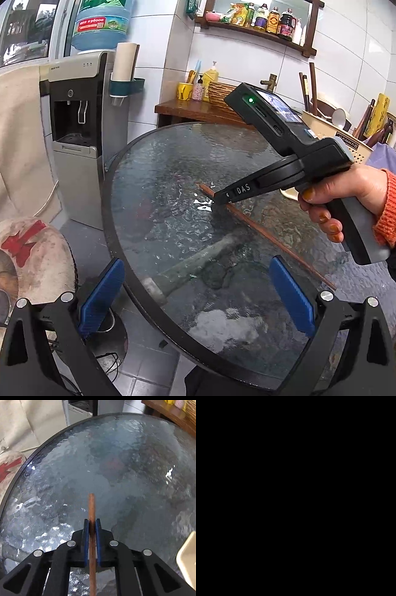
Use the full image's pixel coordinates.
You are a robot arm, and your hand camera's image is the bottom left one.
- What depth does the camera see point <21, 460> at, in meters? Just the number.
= 0.307
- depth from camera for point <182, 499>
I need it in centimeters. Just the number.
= 15.2
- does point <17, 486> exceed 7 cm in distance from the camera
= Yes.
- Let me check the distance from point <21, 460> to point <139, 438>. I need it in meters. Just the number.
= 0.385
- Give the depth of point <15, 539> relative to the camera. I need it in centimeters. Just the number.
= 11.9
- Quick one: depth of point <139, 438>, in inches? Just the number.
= 8.0
